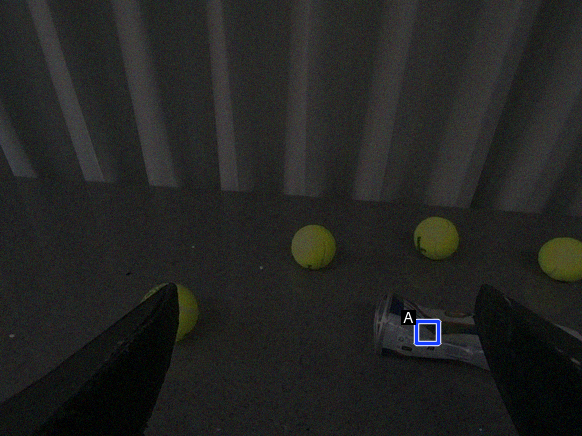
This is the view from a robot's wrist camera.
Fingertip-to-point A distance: 0.332 metres.
